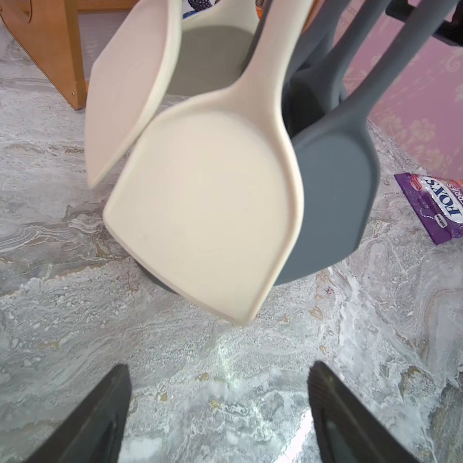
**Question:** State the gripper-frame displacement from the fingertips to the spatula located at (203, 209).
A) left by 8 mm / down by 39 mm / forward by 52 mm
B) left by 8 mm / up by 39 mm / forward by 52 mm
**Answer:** B

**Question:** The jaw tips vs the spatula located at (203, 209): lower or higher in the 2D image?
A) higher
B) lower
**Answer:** B

